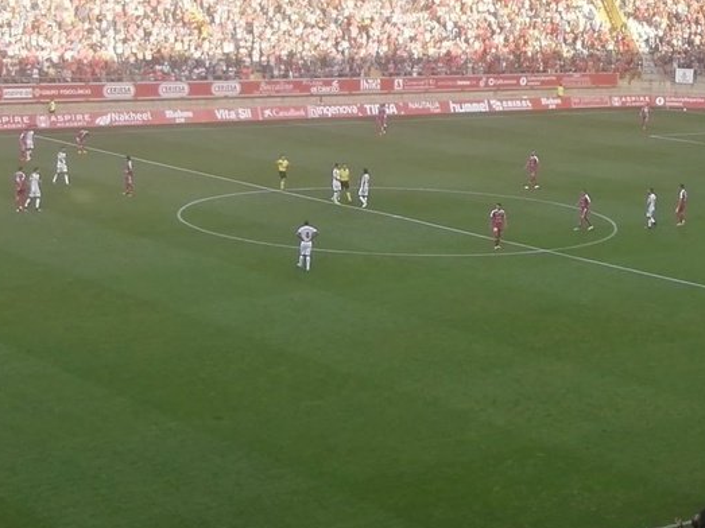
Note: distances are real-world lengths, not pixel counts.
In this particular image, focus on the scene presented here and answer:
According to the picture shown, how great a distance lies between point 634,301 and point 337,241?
8719mm

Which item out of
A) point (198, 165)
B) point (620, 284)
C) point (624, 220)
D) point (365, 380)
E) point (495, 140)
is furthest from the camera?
point (495, 140)

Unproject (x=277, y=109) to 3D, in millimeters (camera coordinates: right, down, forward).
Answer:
(-3370, -6899, 66015)

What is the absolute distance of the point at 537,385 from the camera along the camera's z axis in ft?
79.1

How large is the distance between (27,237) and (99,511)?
18746 mm

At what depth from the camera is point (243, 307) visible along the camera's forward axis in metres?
29.2

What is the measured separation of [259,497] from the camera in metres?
18.9

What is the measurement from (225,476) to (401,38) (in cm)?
6123

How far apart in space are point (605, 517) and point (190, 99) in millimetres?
48334

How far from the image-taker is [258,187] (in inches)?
1773

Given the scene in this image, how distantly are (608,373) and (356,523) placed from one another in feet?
26.8

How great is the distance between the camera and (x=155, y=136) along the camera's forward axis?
58270 millimetres

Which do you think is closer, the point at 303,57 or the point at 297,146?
the point at 297,146

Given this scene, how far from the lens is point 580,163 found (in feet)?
173

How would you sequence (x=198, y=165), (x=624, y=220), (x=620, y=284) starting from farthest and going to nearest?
(x=198, y=165), (x=624, y=220), (x=620, y=284)

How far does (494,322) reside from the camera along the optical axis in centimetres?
2836

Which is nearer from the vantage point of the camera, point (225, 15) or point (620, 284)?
point (620, 284)

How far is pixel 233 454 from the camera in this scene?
20503mm

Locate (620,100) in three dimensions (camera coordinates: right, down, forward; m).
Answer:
(14.02, -8.56, 76.61)

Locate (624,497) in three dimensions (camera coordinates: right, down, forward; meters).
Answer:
(3.57, 3.07, 19.29)

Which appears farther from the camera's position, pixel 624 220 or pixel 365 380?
pixel 624 220

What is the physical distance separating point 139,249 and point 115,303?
5669 millimetres

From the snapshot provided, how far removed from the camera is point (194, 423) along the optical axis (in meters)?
21.8
